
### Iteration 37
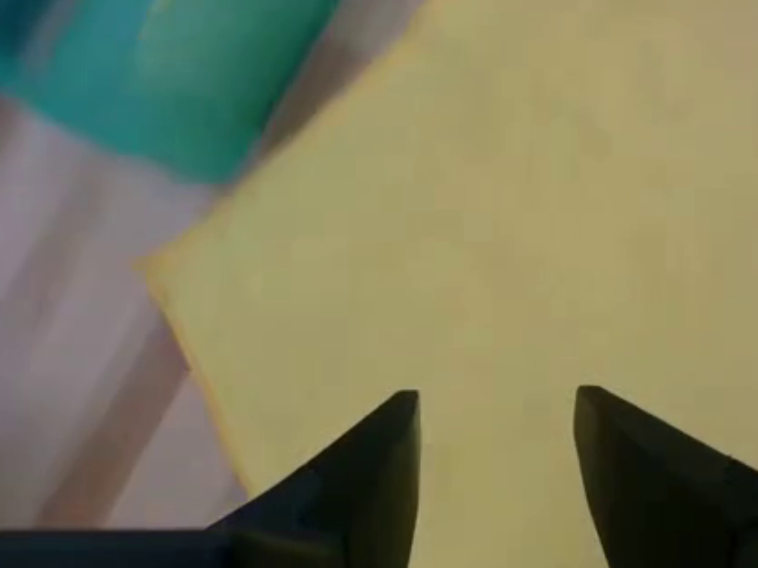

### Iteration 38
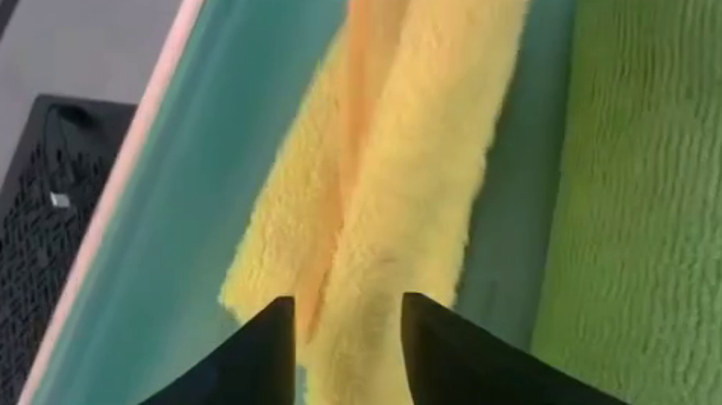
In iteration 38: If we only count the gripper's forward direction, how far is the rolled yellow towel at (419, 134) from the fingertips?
3.2 centimeters.
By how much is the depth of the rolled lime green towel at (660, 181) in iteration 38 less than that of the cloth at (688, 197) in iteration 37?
7.6 centimeters.
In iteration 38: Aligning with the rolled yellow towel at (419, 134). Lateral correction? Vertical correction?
2.1 centimeters to the right / 3.6 centimeters up.
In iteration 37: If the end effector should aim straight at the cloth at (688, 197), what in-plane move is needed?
7.2 centimeters to the right / 2.5 centimeters up.
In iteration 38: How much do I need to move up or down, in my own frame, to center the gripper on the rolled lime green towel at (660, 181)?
2.6 centimeters up.
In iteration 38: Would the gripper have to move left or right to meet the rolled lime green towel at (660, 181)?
Right.
